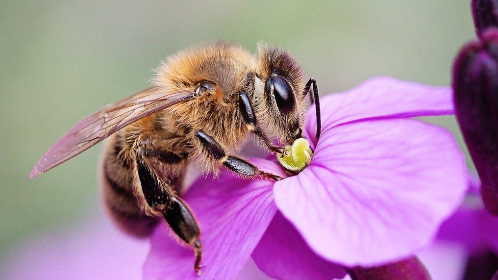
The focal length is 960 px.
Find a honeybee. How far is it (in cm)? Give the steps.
Position in the image: (189, 132)
Edges: (31, 177), (299, 67)
Size in the image = sqrt((299 - 31)^2 + (177 - 67)^2) = 290 px
Actual size ≈ 1.3 cm
Depth = focal length * actual size / size in the image = 960 * 1.3 / 290 = 4.3 cm
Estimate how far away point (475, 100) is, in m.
0.035
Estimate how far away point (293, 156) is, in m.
0.042
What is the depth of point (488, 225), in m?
0.044
